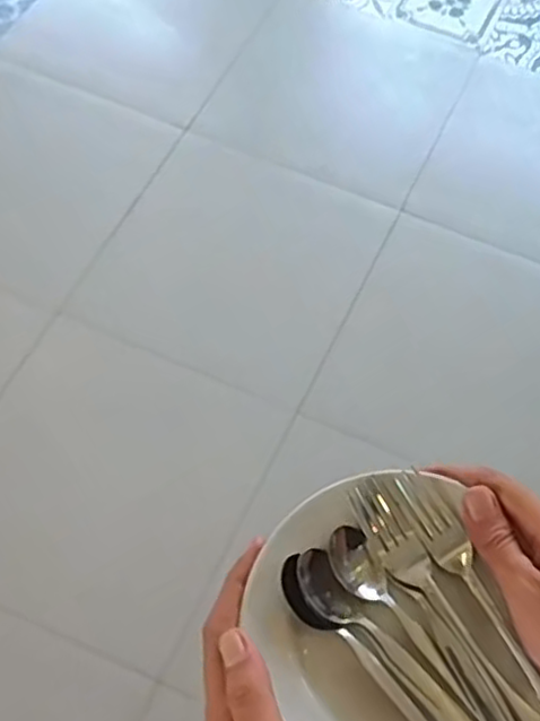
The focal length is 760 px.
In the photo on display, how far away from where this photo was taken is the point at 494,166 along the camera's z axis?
6.551 feet

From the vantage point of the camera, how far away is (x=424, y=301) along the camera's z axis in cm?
192.4

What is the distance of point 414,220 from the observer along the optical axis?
74.73 inches

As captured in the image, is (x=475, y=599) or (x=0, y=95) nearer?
(x=475, y=599)

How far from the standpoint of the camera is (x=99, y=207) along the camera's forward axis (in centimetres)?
191.4

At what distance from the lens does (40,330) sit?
1782 millimetres

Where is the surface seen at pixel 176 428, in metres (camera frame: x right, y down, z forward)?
(-0.203, 0.157, 1.743)

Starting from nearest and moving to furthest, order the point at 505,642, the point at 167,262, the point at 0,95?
the point at 505,642 < the point at 167,262 < the point at 0,95

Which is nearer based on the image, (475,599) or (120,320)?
(475,599)

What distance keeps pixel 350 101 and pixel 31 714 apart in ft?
5.58

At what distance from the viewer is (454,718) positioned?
1.219 feet

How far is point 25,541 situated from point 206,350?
56.2cm

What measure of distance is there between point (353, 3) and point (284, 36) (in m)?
0.24

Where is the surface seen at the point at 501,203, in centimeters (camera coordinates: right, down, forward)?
(60.7, -40.9, 193.7)

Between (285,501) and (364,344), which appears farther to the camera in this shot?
(364,344)

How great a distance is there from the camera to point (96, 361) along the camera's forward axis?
1.77 metres

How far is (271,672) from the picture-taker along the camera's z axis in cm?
38.4

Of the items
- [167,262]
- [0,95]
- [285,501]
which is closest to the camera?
[285,501]

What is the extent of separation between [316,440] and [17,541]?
67.4 centimetres

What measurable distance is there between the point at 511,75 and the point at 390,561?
2.03 m

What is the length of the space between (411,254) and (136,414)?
0.78 metres

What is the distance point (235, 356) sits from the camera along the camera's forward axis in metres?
1.76

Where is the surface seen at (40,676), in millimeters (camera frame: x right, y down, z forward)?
(-472, 662, 1632)
